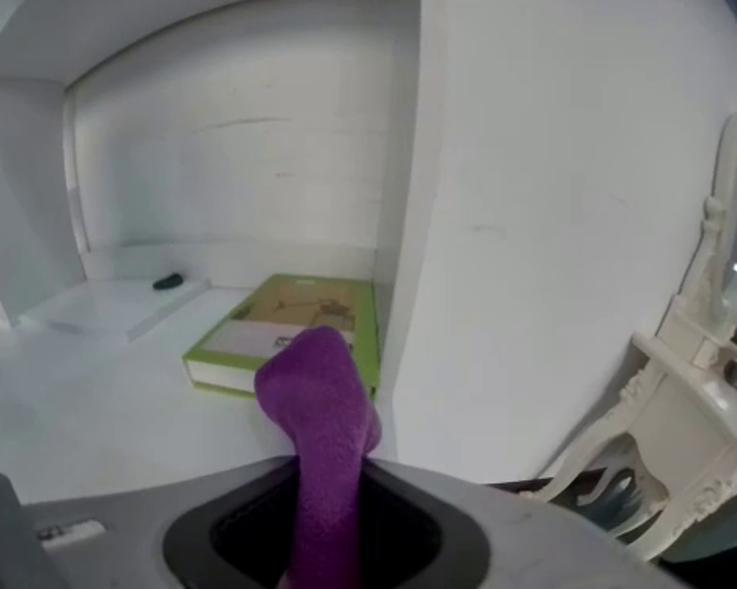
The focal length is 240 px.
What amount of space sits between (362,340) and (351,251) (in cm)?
20.0

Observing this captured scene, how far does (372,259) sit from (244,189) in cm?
23.5

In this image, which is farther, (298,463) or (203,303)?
(203,303)

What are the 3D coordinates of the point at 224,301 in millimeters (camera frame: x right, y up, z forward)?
(-218, -5, 325)

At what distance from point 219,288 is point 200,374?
25.9 cm

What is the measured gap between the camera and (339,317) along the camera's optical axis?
0.248 m

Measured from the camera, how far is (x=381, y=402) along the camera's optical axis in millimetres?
177

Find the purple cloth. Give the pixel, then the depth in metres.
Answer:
(323, 470), 0.076 metres

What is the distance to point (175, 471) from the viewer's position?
0.302 ft

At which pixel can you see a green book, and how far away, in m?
(287, 329), 0.212 m

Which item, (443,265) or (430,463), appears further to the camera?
(430,463)

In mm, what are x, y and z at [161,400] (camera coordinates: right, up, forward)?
(-170, -81, 139)

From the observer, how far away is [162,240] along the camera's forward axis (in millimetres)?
360

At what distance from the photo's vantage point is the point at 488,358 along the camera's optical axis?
47.8 centimetres

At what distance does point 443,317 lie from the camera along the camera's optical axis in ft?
1.455

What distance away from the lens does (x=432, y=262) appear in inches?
16.00

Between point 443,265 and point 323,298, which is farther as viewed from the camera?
point 443,265

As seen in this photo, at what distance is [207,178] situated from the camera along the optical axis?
0.337 meters

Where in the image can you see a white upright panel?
[553,200]

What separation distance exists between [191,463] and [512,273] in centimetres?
51.0
